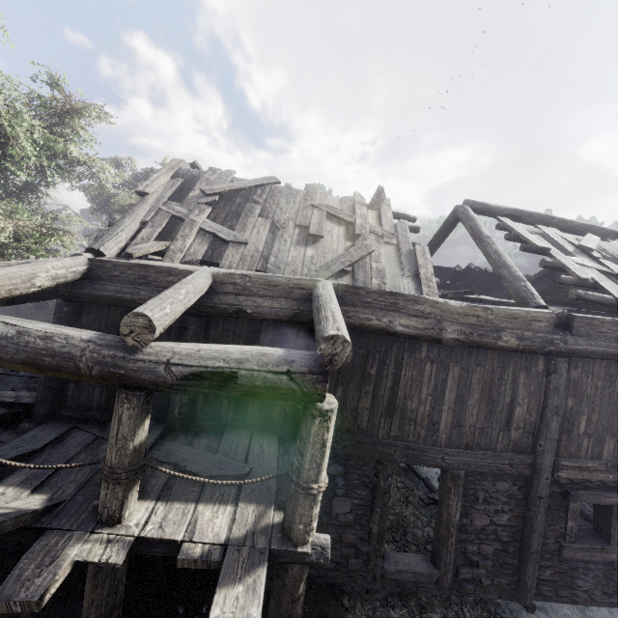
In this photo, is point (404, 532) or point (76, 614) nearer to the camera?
point (76, 614)

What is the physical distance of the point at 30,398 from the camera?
20.3 ft

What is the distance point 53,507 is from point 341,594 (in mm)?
5882

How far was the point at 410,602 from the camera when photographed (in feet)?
22.4

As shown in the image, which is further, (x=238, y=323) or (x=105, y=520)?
(x=238, y=323)

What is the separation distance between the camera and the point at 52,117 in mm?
9891

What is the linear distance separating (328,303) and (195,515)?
3313 millimetres

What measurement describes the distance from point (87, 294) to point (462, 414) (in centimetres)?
745

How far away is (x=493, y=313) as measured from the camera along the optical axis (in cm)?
596

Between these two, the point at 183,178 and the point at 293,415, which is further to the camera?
the point at 183,178

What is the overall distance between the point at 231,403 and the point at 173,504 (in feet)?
6.51

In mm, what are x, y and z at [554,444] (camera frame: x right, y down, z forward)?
(4828, 2665, 6070)

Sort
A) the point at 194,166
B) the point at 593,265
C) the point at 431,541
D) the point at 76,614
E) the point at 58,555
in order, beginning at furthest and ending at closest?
the point at 194,166
the point at 431,541
the point at 593,265
the point at 76,614
the point at 58,555

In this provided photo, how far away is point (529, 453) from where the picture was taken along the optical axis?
20.4 ft

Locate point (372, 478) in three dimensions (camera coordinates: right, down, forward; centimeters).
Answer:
(126, 337, 615)

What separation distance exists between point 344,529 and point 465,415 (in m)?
3.35

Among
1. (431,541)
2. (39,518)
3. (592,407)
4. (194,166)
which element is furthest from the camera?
(194,166)

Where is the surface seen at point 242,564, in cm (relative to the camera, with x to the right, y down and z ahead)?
(-75, 289, 350)

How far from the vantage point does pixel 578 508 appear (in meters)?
6.30

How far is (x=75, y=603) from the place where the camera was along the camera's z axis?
509cm

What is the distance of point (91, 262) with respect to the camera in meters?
5.60

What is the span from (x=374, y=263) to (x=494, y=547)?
655 cm

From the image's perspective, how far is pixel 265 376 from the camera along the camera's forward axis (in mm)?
3562
